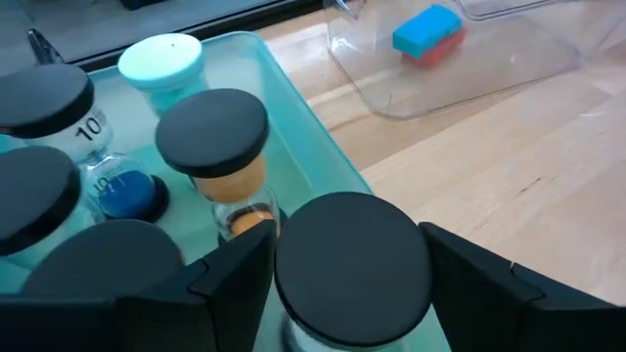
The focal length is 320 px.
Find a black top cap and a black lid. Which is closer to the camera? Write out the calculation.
Black top cap: at (353, 262), depth ≈ 8.8 cm
Black lid: at (213, 127), depth ≈ 13.0 cm
Comparison: 8.8 < 13.0
Answer: black top cap
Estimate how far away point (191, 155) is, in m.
0.122
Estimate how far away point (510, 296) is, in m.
0.061
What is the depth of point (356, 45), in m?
0.344
